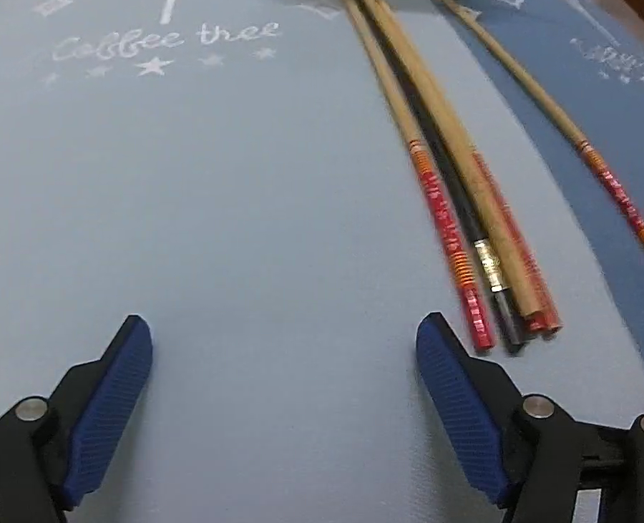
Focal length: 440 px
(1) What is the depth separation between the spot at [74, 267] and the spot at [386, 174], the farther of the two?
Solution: I'd say 3.5 centimeters.
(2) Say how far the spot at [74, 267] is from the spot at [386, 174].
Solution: The distance is about 11.9 centimeters.
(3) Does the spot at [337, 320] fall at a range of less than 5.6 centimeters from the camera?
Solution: no
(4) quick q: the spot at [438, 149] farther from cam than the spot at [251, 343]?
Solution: yes
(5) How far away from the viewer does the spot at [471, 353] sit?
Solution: It's about 13.1 centimeters away.
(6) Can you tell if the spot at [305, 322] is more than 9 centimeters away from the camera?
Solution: yes
